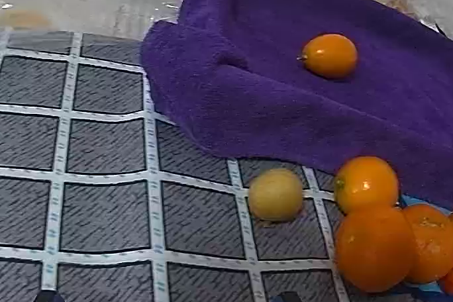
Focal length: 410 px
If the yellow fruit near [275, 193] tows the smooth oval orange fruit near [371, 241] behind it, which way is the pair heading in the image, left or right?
left
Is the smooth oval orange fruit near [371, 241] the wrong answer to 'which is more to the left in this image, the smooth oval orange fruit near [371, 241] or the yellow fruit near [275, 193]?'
yes
